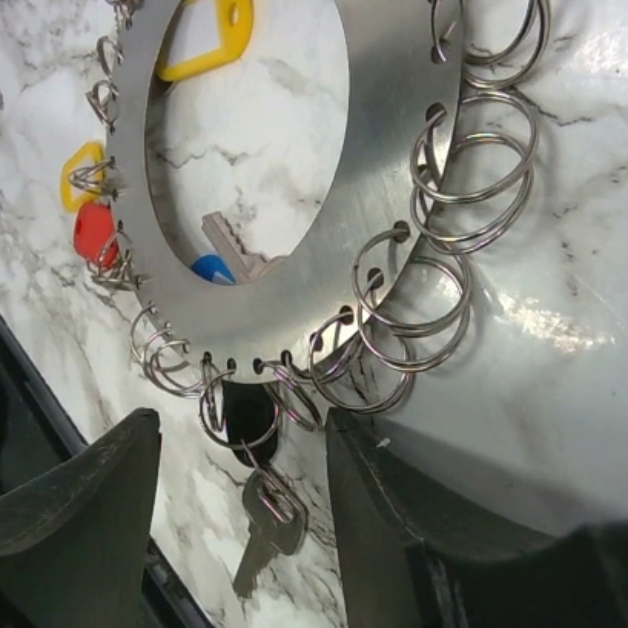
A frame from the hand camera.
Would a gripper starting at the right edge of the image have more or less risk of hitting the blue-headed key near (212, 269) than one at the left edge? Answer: less
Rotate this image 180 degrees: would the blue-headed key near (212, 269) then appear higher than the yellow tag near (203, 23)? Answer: yes
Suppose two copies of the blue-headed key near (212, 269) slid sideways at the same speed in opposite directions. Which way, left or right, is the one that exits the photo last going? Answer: right
